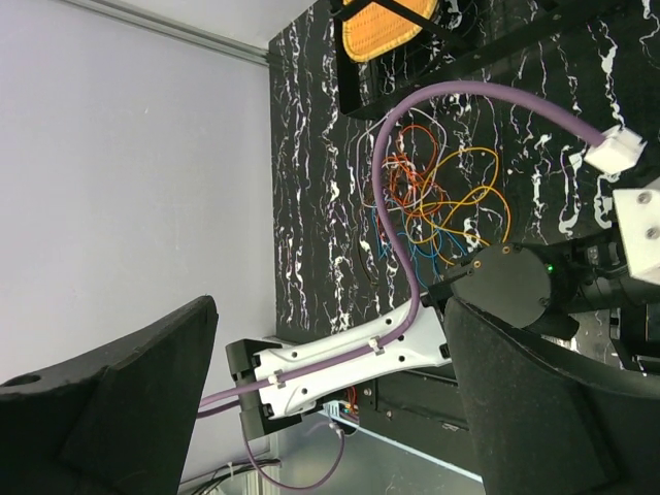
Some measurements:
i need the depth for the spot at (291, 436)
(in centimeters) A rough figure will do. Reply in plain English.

It's about 94cm away.

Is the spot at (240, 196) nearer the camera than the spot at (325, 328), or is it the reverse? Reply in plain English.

The nearer one is the spot at (325, 328).

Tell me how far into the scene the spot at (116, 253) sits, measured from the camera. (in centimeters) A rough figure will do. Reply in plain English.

I'd say 83cm.

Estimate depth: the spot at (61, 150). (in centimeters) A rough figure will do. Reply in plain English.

Estimated at 77cm.

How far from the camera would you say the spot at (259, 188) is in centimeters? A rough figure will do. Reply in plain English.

That's 104cm.

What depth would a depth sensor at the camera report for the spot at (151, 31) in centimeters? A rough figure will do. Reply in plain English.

Roughly 88cm.

